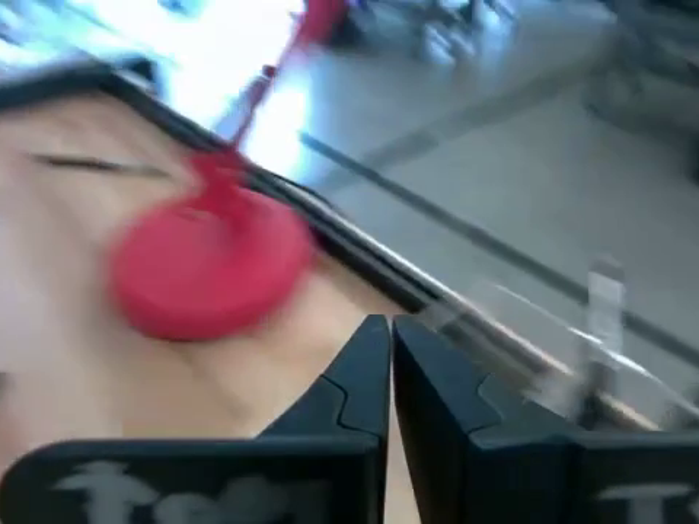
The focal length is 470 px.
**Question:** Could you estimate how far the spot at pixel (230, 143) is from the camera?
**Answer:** Somewhere near 0.31 meters.

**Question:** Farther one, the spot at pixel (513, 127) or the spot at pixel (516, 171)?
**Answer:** The spot at pixel (513, 127) is more distant.

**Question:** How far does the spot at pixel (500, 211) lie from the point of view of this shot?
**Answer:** Depth: 1.89 meters.

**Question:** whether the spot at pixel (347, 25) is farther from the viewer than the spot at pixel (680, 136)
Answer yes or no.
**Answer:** yes

